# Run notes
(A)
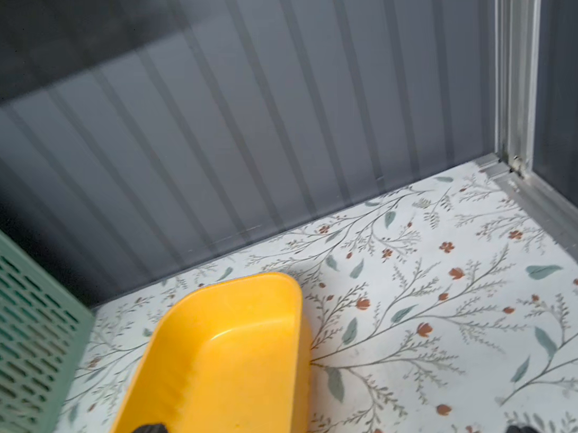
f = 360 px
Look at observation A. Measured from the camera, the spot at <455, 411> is 27.1cm away.
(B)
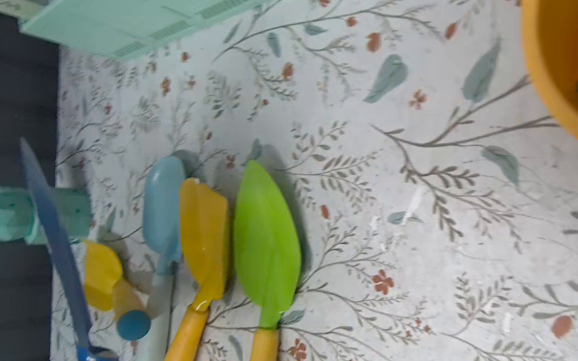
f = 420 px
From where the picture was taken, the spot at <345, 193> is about 27.3cm away.
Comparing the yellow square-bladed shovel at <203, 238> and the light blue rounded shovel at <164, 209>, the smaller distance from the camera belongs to the yellow square-bladed shovel.
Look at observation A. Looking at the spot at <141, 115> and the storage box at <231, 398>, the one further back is the spot at <141, 115>.
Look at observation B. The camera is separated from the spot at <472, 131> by 20.9cm.
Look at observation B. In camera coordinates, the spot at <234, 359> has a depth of 35.1cm.
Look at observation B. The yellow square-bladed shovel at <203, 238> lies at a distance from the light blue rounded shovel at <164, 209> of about 9.0cm.
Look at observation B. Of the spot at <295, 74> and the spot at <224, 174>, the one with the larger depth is the spot at <224, 174>.
